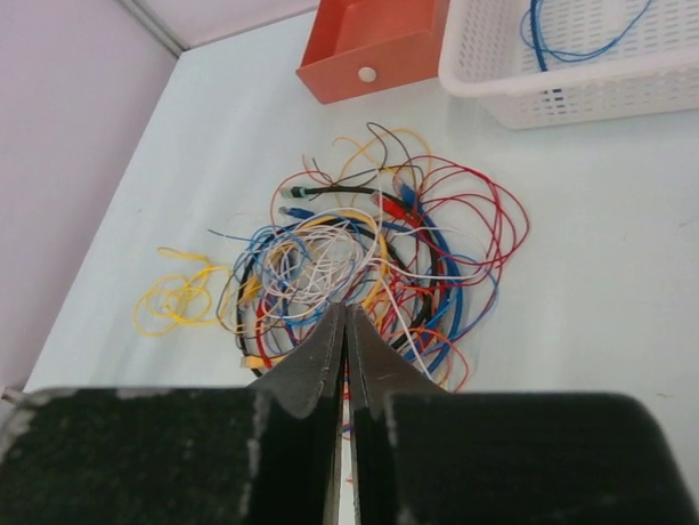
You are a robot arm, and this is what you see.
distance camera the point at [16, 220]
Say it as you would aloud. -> Seventy-two centimetres
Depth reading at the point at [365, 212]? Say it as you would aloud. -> Forty-eight centimetres
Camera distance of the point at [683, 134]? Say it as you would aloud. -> Thirty-seven centimetres
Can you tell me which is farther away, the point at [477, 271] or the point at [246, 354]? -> The point at [246, 354]
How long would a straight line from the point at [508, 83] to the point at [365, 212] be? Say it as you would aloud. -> Nineteen centimetres
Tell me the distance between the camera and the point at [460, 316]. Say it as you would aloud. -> Thirty-nine centimetres
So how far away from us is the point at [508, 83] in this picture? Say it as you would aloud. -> Thirty-six centimetres
